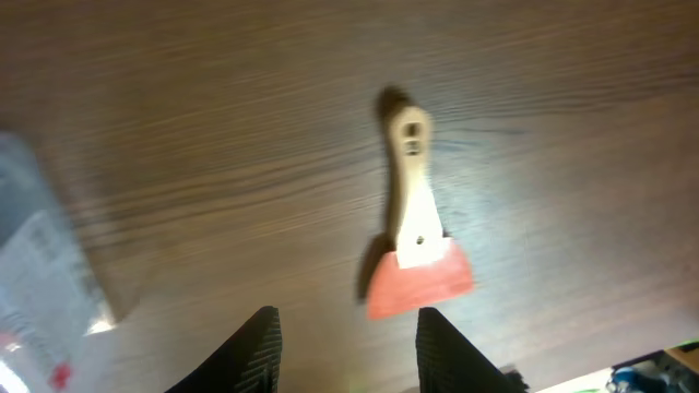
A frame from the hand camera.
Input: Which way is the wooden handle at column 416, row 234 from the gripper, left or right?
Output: I'm going with right.
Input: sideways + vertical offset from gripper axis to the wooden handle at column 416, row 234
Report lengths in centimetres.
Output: Move the gripper 5 cm to the right and 7 cm down.
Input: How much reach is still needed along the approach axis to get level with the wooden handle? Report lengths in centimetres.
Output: Still 16 cm.
